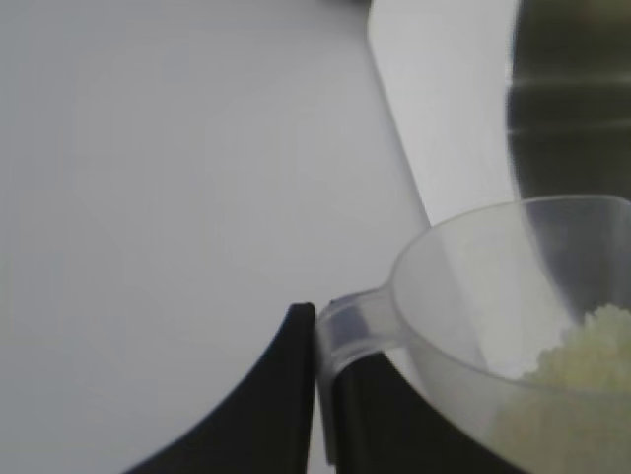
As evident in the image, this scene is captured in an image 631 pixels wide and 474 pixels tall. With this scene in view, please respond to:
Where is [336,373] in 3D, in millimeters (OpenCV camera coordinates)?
(3, 28, 94)

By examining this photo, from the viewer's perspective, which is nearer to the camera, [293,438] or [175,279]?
[293,438]

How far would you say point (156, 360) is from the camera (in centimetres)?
41.2

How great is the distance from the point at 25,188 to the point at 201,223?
0.148 metres

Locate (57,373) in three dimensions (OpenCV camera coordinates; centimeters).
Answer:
(-20.0, 11.3, 38.9)

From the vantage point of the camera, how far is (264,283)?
0.474 metres

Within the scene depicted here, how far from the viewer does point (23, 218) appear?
1.391 feet

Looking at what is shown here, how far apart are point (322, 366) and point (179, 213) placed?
1.262 feet

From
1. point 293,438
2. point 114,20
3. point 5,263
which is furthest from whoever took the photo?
point 114,20

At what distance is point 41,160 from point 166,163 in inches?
4.07

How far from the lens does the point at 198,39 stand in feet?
1.811

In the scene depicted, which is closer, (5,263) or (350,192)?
(5,263)

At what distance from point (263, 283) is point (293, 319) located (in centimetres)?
36.8

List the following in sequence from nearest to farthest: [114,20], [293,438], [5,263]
[293,438], [5,263], [114,20]

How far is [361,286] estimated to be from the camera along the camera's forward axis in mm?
500

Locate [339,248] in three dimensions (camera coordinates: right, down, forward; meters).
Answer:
(0.018, 0.025, 0.515)

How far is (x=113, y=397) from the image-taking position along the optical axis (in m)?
0.392

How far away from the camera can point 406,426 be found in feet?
0.238

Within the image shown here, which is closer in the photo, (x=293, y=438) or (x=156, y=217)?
(x=293, y=438)

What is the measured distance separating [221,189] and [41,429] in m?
0.246

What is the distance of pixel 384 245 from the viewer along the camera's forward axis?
1.732ft

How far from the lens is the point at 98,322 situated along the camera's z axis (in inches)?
16.17

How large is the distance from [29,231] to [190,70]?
227 mm
